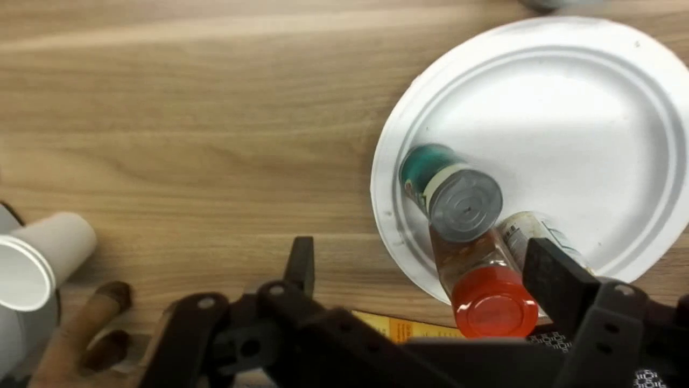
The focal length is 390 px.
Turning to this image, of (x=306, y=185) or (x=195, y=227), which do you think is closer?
(x=306, y=185)

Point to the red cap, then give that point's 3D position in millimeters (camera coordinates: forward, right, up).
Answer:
(495, 304), at (210, 79, -57)

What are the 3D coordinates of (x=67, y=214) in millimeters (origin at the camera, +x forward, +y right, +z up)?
(343, -243, -16)

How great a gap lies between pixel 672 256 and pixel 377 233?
22.4 cm

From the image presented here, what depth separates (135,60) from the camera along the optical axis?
0.29m

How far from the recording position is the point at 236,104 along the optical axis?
294mm

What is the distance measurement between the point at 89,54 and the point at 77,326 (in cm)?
21.8

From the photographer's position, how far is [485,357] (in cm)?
9.1

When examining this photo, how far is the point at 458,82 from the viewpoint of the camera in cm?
25.6

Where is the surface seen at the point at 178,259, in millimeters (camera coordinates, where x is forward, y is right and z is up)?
(353, -150, -56)

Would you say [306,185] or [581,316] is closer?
[581,316]

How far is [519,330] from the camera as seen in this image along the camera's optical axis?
0.22m

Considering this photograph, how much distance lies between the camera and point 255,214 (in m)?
0.33

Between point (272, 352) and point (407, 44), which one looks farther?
point (407, 44)

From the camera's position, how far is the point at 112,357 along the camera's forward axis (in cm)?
37.2

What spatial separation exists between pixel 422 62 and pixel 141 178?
24.1 centimetres

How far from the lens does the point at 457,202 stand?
0.22m

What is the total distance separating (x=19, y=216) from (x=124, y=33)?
0.664 feet
